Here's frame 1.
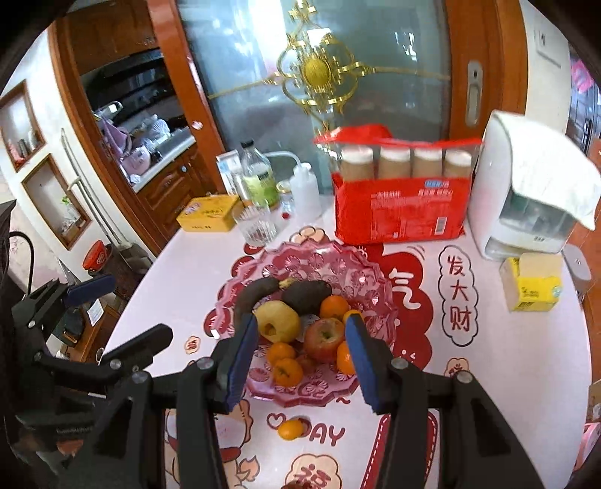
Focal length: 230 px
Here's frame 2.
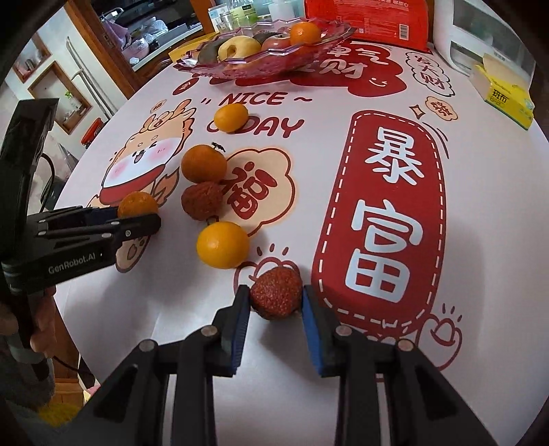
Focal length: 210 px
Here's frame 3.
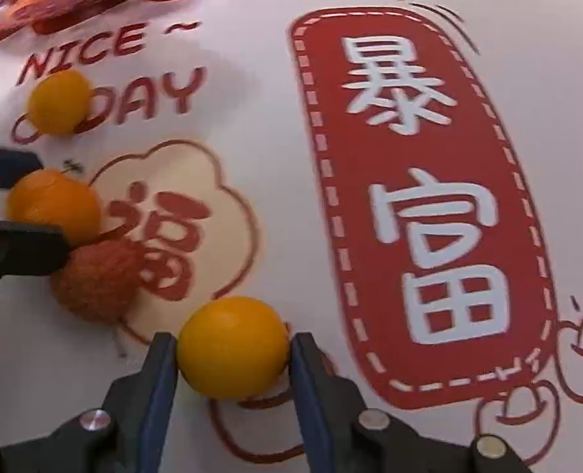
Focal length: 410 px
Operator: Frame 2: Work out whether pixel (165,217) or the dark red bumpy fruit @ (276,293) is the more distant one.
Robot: pixel (165,217)
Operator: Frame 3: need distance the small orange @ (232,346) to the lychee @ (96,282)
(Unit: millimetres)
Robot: 55 mm
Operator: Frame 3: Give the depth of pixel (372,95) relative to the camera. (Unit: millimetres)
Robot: 179 mm
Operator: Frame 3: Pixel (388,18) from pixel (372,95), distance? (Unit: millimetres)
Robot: 68 mm
